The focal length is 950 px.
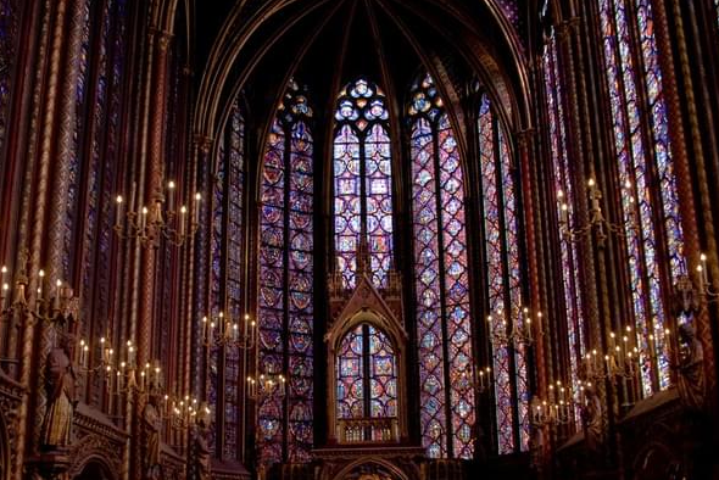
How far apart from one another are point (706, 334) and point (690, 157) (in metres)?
3.14

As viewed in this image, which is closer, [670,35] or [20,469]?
[20,469]

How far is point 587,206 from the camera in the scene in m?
22.5

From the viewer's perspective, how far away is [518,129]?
99.6 ft

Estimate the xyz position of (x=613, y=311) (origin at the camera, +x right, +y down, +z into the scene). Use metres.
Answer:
(5.82, 1.63, 21.62)

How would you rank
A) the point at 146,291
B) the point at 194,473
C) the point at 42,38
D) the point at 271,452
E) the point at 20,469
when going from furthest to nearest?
1. the point at 271,452
2. the point at 194,473
3. the point at 146,291
4. the point at 42,38
5. the point at 20,469

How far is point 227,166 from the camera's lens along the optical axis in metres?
34.2

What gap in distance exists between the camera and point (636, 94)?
20.7 m

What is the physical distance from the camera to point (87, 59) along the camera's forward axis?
20.5m

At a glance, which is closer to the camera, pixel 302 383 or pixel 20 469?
pixel 20 469

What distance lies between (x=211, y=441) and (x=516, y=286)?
11224mm

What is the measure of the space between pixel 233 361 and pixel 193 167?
23.3 feet

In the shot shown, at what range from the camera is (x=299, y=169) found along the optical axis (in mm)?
36843

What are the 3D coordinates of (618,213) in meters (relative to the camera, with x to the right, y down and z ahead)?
(6.03, -0.61, 22.01)

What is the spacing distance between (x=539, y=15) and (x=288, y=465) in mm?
16190

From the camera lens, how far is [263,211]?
3558 centimetres

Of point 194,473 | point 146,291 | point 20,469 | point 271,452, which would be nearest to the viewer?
point 20,469

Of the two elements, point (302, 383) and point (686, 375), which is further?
point (302, 383)

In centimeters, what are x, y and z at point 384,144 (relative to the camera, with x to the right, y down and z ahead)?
(98, -376, 3733)

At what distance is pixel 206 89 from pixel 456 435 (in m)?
14.5

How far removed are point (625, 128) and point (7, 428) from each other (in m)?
14.7

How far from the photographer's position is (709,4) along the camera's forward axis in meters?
17.2

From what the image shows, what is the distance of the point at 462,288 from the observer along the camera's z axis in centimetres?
3436
